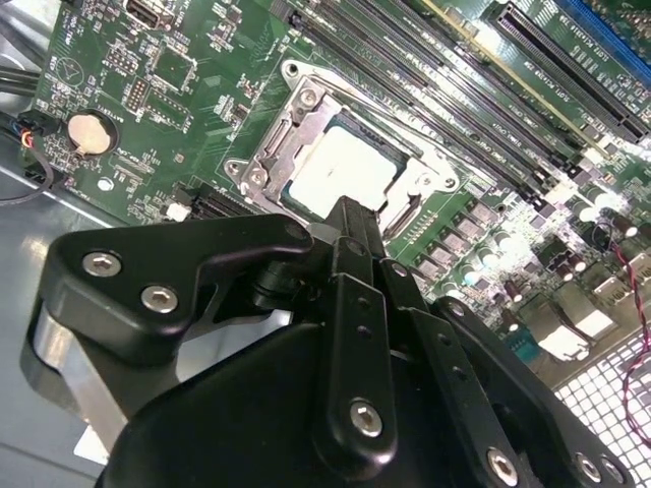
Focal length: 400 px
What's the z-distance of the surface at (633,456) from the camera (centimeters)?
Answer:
17.9 cm
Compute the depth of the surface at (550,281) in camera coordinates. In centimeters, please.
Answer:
23.4 cm
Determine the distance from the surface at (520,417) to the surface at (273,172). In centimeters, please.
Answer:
14.8 cm
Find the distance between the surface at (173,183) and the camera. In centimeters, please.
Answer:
21.2 cm
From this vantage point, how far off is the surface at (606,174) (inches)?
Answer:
7.9 in
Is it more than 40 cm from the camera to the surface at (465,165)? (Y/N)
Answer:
N
